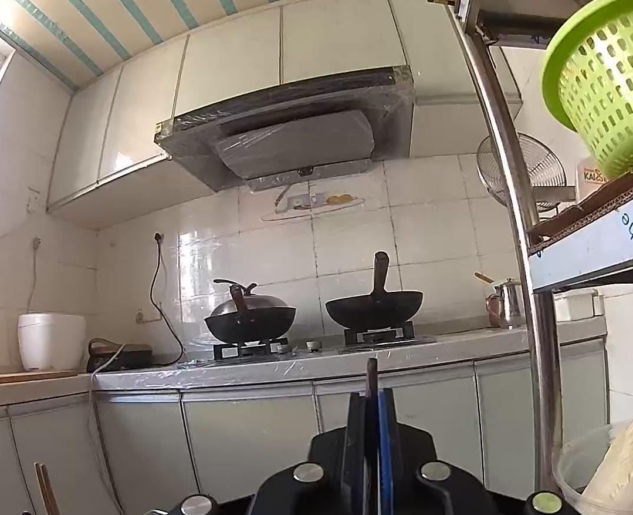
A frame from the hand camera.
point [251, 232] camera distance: 157.2 centimetres.
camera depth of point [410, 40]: 116.1 centimetres.
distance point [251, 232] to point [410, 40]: 102.7 centimetres.
